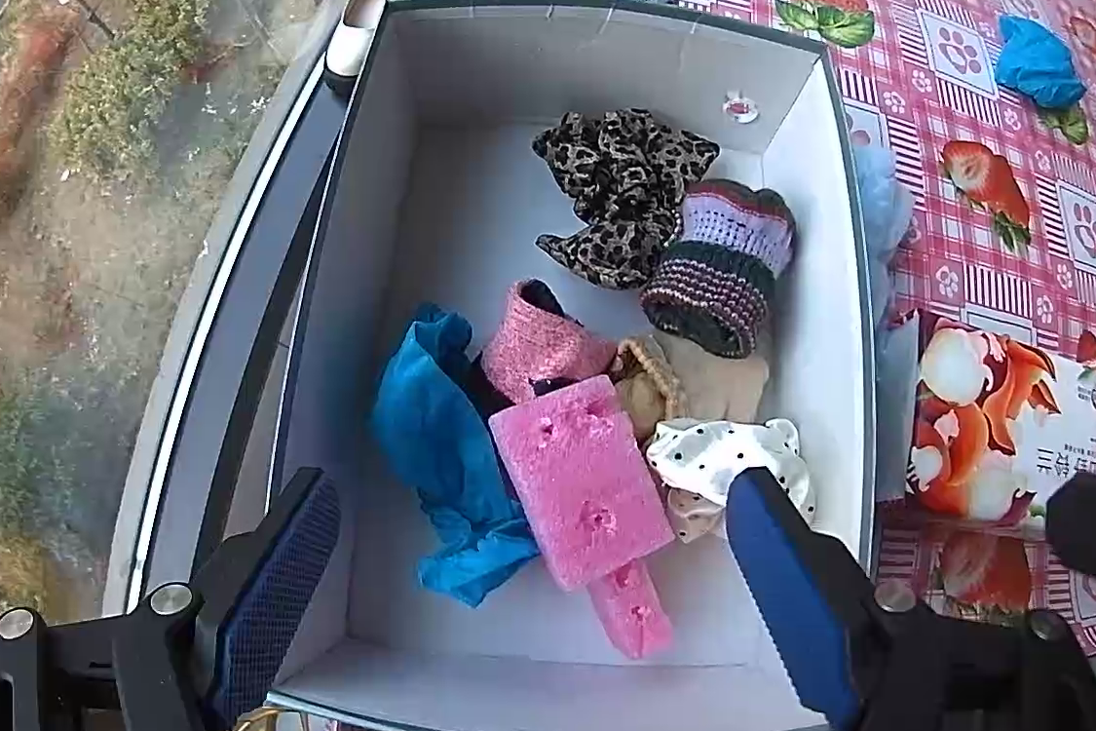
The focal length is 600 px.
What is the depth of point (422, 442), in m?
0.224
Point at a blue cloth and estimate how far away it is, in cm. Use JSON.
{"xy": [435, 439], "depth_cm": 22.7}
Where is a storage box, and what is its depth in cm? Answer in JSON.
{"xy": [440, 201], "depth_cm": 30.9}
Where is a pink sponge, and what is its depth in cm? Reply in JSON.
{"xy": [582, 479], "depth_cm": 20.5}
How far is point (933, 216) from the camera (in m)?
0.309
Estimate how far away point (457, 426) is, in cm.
23.0
